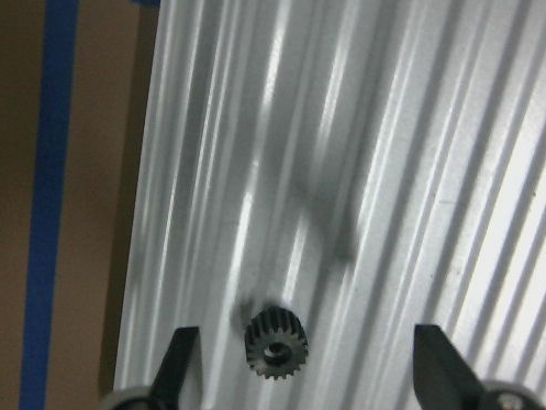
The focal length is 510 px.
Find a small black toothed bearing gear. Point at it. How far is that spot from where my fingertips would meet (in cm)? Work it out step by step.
Where the fingertips would meet: at (305, 350), depth ≈ 16.0 cm
Small black toothed bearing gear: at (274, 336), depth ≈ 17.1 cm
Forward = object depth − fingertip depth = 17.1 − 16.0 = 1.1 cm
Right of the fingertips ≈ -1.0 cm
Down from the fingertips ≈ -0.1 cm
Straight-line distance = √(forward² + right² + down²) = √(1.1² + (-1.0)² + (-0.1)²) = 1.5 cm
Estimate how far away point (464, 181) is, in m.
0.17
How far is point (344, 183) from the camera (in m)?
0.17
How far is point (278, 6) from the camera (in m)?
0.15
